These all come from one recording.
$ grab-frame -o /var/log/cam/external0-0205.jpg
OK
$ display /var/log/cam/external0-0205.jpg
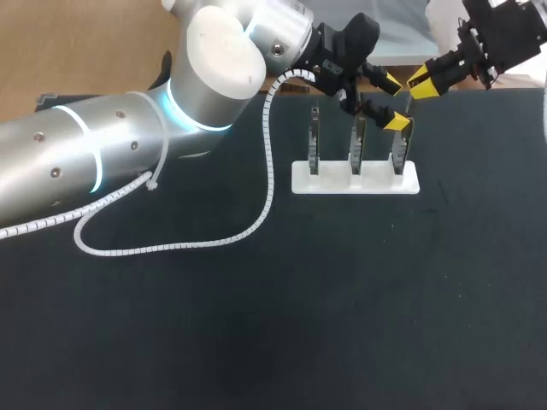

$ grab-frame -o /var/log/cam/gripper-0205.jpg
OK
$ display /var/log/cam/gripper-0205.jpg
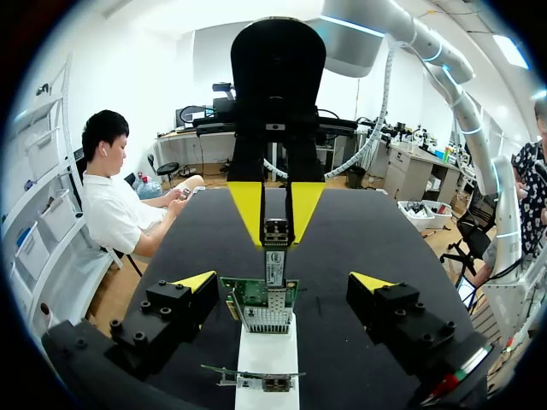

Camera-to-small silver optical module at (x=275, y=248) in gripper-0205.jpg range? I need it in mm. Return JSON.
{"value_mm": 120}

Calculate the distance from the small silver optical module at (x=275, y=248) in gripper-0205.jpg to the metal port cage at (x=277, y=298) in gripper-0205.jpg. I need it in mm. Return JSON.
{"value_mm": 61}

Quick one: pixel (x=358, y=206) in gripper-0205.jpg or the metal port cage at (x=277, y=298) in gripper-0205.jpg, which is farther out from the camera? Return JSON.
{"value": "pixel (x=358, y=206) in gripper-0205.jpg"}

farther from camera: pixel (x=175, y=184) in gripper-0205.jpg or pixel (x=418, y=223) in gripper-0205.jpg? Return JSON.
{"value": "pixel (x=175, y=184) in gripper-0205.jpg"}

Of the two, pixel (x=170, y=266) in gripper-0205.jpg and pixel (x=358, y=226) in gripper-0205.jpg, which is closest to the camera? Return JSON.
{"value": "pixel (x=170, y=266) in gripper-0205.jpg"}

